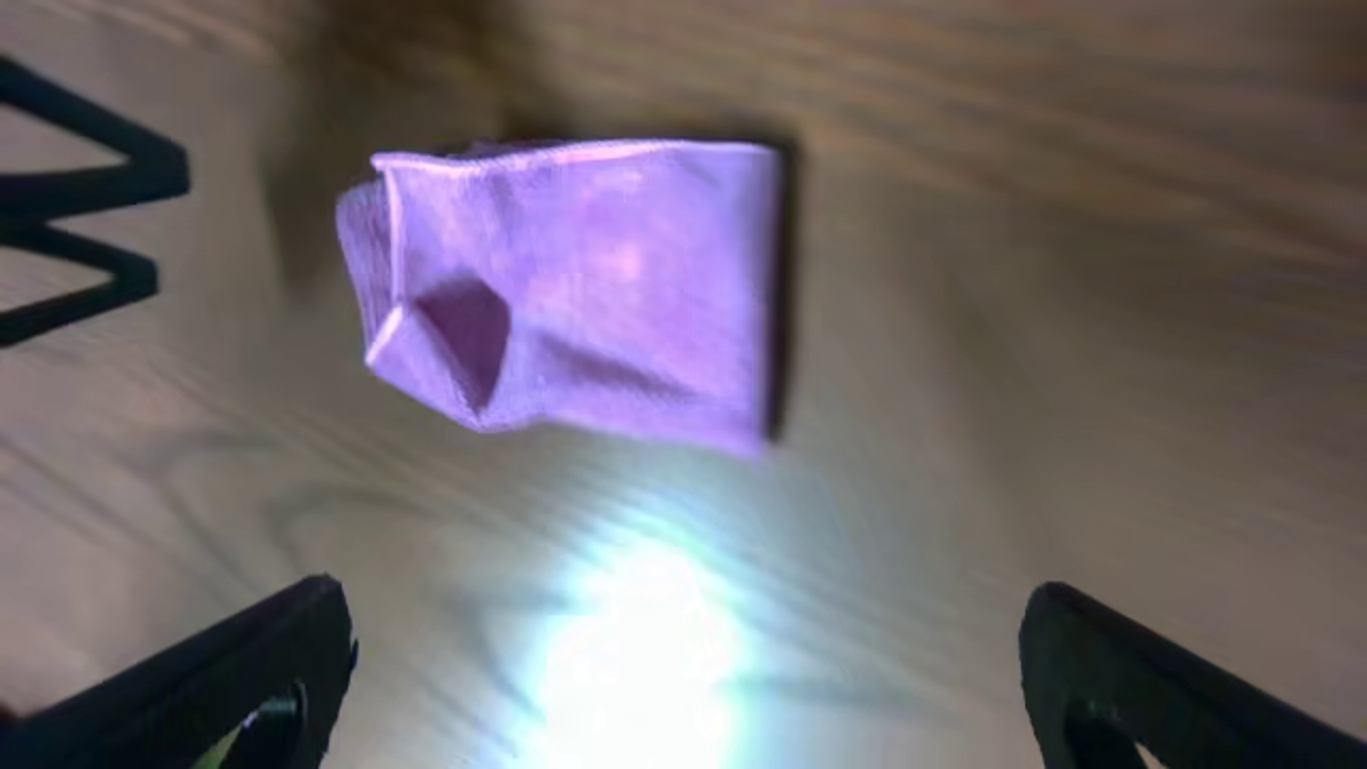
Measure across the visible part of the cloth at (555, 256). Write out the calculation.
Real size ≈ 10.0 cm
Edge pixels: (547, 417), (562, 144)
Size in the image = √((562 − 547)² + (417 − 144)²) = 273 px
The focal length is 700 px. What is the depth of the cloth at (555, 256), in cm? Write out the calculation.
Distance = focal length × real size / size in the image = 700 × 10.0 / 273 = 25.6 cm
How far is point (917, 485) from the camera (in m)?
0.25
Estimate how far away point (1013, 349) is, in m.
0.24
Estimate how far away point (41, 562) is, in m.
0.39
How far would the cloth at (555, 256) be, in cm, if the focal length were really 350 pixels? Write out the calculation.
Distance = focal length × real size / size in the image = 350 × 10.0 / 273 = 12.8 cm
